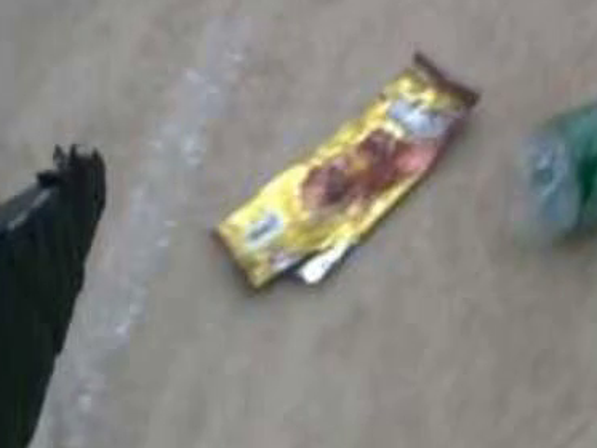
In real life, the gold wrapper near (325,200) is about 205 mm long.
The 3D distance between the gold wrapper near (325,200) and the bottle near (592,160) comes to 192 mm.
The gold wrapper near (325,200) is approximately 67 mm in width.
